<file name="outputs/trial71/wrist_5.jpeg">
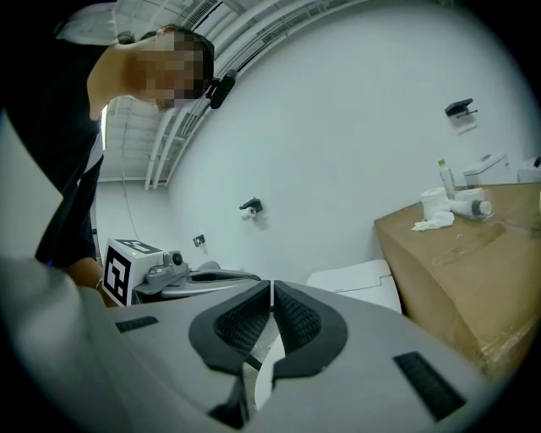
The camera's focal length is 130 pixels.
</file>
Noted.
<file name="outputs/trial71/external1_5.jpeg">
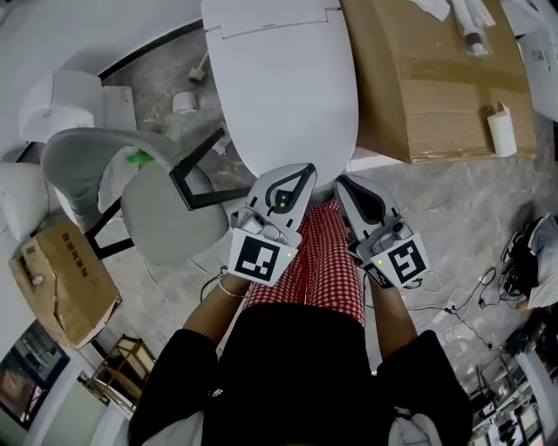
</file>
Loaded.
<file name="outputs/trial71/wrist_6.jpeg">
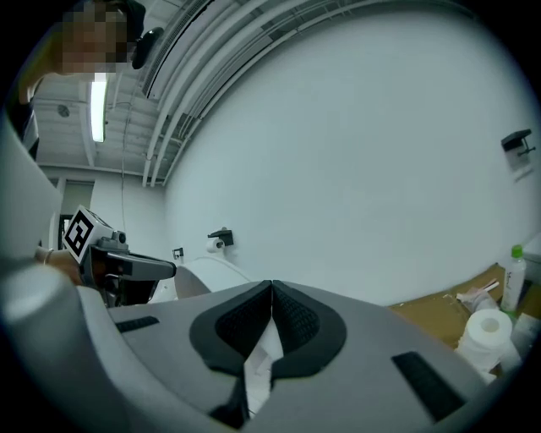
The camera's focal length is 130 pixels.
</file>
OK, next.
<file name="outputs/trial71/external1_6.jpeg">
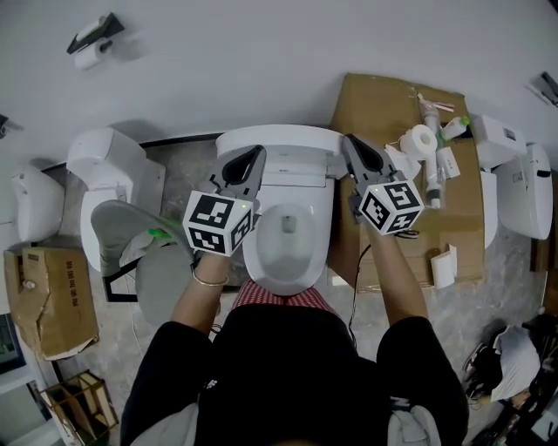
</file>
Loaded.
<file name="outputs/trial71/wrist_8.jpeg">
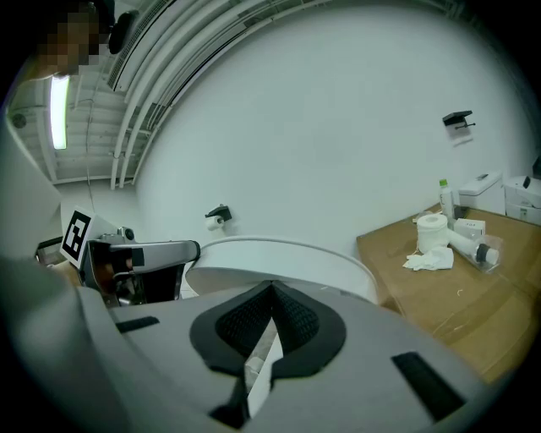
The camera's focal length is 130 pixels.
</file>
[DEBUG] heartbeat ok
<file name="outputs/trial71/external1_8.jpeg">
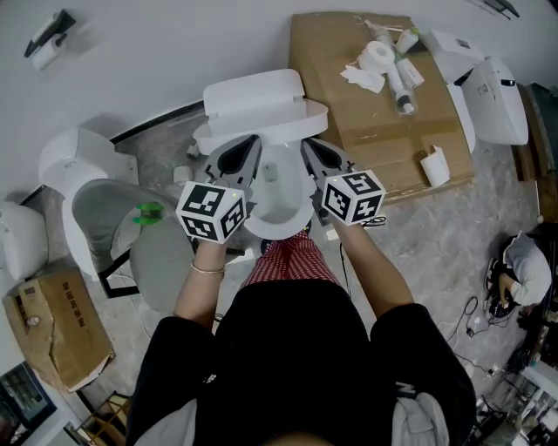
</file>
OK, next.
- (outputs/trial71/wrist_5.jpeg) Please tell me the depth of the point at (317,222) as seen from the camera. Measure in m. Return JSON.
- {"result_m": 0.831}
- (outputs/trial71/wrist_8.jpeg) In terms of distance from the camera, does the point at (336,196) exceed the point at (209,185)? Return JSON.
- {"result": false}
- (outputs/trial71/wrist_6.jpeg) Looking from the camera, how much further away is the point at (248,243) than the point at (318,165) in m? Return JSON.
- {"result_m": 0.227}
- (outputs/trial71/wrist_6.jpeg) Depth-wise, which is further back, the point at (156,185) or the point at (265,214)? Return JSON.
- {"result": "point at (156,185)"}
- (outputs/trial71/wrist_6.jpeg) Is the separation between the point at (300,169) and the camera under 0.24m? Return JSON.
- {"result": false}
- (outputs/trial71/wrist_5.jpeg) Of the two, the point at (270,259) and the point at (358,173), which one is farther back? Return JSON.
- {"result": "point at (270,259)"}
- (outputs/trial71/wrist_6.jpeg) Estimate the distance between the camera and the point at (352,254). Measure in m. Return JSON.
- {"result_m": 0.411}
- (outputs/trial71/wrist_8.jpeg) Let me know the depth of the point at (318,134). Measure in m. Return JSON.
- {"result_m": 0.583}
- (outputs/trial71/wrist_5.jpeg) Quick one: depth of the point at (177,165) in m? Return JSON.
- {"result_m": 1.946}
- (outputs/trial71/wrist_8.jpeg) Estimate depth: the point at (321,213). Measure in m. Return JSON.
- {"result_m": 0.658}
